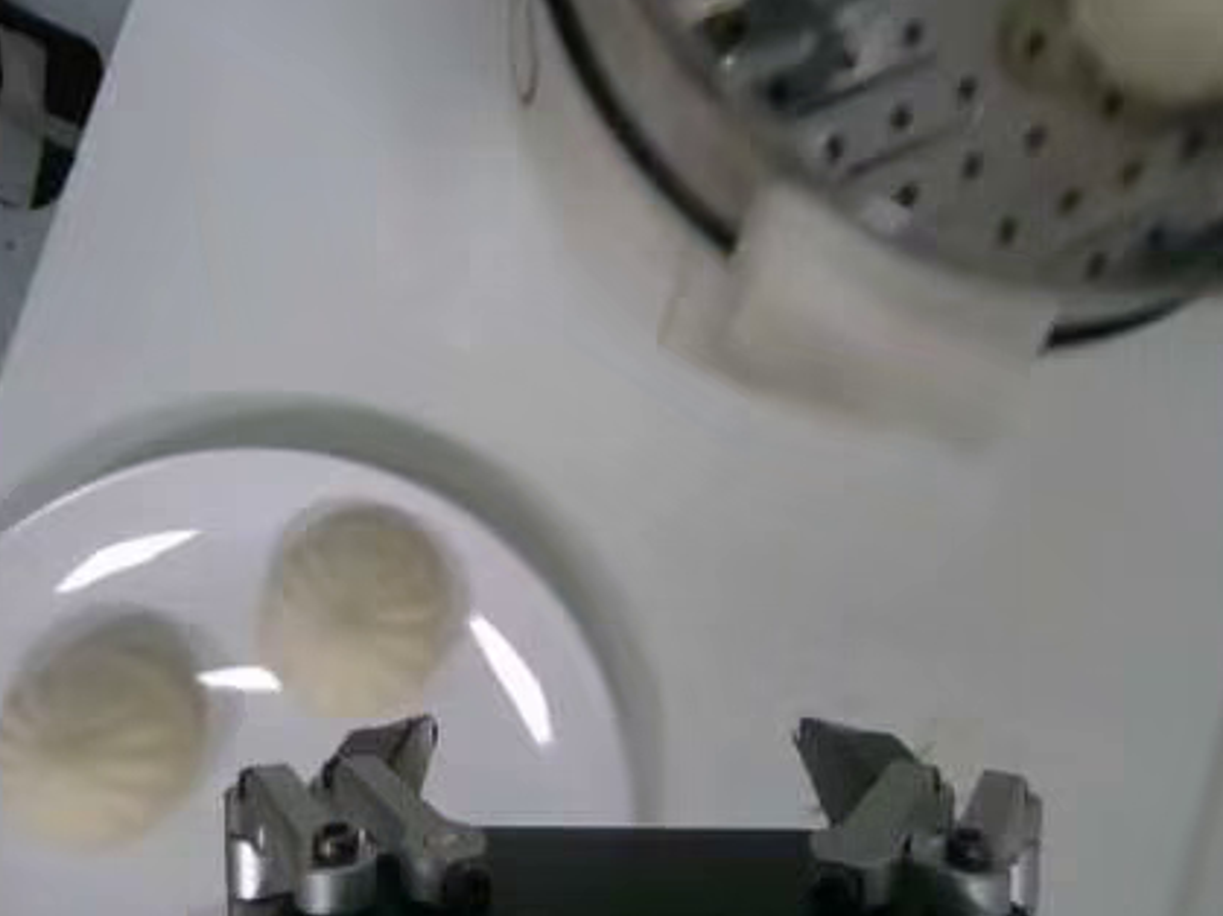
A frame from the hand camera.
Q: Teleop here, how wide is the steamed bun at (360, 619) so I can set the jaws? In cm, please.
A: 7.6 cm or so.
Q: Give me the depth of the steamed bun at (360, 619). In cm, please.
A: The camera is 38.1 cm from the steamed bun at (360, 619).
